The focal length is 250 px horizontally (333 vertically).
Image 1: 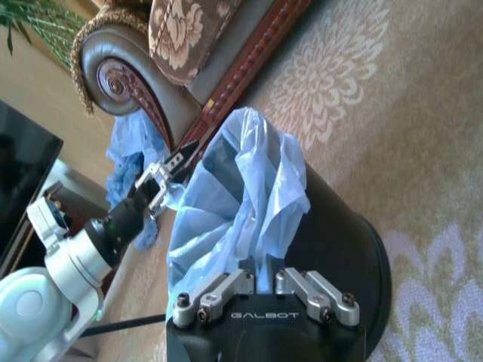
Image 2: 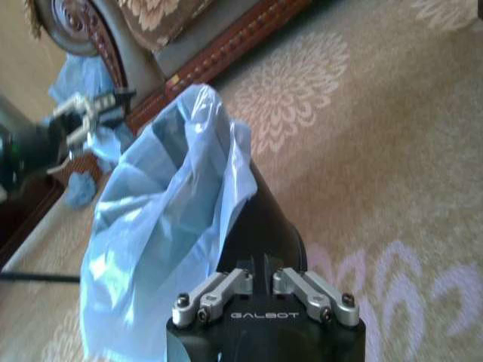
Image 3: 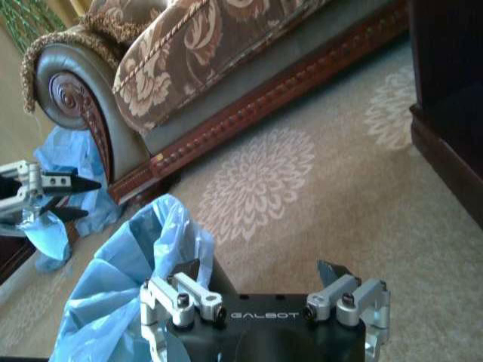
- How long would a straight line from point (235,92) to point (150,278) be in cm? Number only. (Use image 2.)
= 80
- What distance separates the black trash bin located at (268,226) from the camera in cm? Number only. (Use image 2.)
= 38
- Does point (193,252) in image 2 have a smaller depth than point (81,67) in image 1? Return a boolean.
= True
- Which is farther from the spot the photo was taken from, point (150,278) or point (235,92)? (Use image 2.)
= point (235,92)
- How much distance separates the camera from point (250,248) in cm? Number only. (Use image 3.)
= 66
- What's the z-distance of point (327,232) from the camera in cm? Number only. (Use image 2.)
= 45
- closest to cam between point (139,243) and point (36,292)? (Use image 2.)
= point (139,243)
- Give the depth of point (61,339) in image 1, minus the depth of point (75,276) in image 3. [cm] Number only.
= -78
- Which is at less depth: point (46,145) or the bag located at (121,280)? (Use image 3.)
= bag located at (121,280)
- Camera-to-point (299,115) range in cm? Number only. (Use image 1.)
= 73
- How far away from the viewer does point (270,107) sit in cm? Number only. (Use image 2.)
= 77
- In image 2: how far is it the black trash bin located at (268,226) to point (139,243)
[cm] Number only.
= 20
